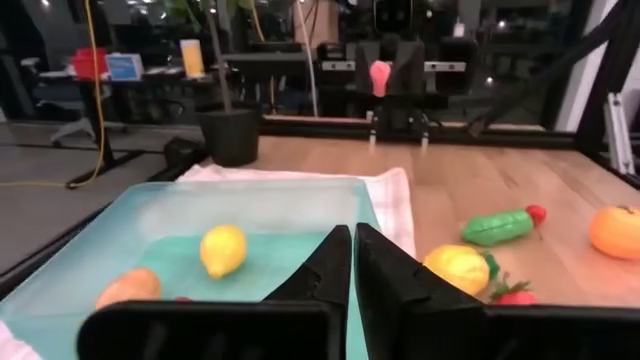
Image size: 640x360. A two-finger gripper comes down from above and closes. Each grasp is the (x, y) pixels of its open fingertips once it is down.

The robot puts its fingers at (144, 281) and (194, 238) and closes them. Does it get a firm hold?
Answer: No

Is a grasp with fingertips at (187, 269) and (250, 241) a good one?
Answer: Yes

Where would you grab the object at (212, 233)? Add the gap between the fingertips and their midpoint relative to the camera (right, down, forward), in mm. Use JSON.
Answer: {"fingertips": [[197, 254], [253, 270]], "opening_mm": 66, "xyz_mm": [-96, 77, 314]}

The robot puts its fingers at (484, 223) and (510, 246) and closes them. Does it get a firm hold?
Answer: Yes

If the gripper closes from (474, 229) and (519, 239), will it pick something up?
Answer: No

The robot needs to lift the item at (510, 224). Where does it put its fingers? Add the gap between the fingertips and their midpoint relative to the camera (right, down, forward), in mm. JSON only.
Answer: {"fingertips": [[458, 223], [502, 252]], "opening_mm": 61, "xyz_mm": [175, 60, 362]}

